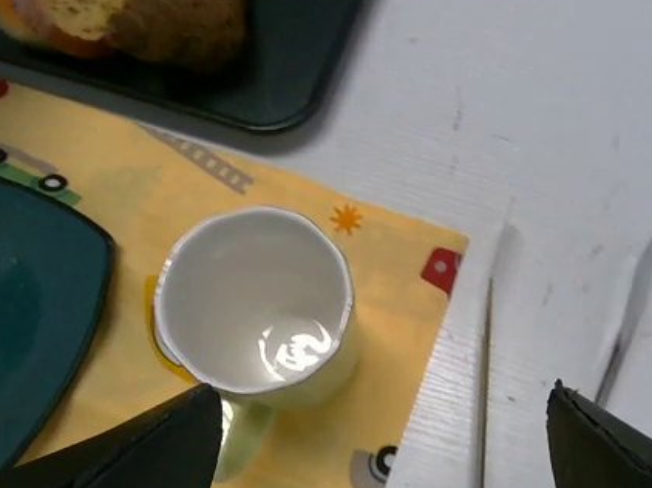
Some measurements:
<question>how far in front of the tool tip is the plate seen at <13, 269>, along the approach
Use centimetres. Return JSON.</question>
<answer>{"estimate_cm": 17.6}</answer>
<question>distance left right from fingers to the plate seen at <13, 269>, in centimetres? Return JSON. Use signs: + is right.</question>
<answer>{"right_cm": -23.5}</answer>
